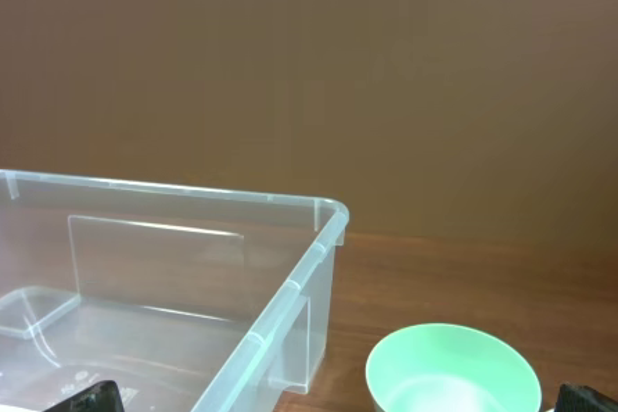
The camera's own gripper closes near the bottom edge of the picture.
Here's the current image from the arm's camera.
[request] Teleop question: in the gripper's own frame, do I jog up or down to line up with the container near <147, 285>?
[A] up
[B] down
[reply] [B] down
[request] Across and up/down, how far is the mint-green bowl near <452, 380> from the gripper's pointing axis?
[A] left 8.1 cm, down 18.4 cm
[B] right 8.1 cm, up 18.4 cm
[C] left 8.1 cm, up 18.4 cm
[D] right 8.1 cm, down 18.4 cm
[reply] [D] right 8.1 cm, down 18.4 cm
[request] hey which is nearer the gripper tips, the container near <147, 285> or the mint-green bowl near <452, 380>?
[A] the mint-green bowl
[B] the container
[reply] [A] the mint-green bowl
